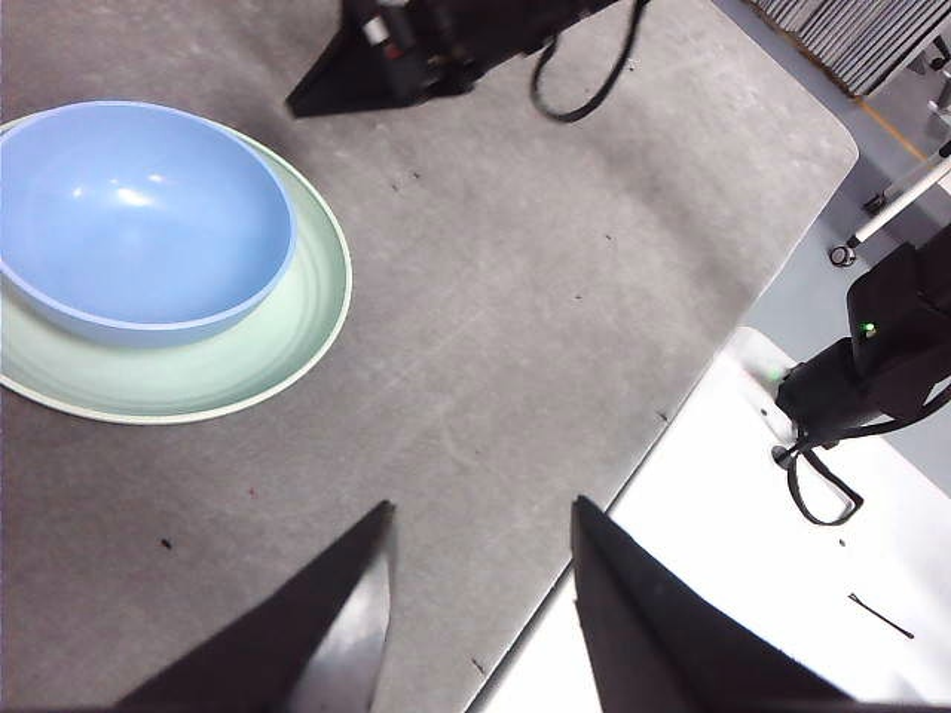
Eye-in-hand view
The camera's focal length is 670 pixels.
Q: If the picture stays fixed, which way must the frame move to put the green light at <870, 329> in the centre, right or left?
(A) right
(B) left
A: (A) right
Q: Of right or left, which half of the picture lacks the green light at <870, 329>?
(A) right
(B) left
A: (B) left
